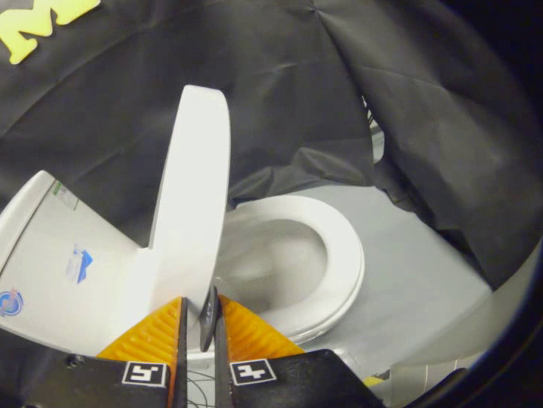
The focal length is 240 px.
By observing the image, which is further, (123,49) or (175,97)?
(175,97)

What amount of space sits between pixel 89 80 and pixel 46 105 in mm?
186

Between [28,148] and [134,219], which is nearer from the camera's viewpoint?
[28,148]

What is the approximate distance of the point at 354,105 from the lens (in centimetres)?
77.5

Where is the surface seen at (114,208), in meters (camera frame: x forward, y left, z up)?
(0.854, 0.660, -0.021)

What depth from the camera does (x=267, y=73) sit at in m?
0.738

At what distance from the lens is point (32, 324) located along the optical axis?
0.146 m

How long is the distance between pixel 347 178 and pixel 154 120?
0.768 meters

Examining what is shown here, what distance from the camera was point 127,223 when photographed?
36.91 inches

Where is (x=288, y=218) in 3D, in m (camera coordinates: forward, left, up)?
(0.397, -0.028, -0.027)

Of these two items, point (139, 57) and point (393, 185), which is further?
point (393, 185)

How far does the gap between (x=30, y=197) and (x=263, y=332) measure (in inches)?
15.32

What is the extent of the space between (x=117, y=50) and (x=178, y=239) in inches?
30.81

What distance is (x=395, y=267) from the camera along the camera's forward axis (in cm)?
58.3

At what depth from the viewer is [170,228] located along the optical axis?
0.116 metres

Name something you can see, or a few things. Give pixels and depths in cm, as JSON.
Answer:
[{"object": "pale label", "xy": [64, 195], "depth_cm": 30.7}]

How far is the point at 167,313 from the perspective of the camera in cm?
10.5

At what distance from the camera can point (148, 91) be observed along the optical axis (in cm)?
62.3
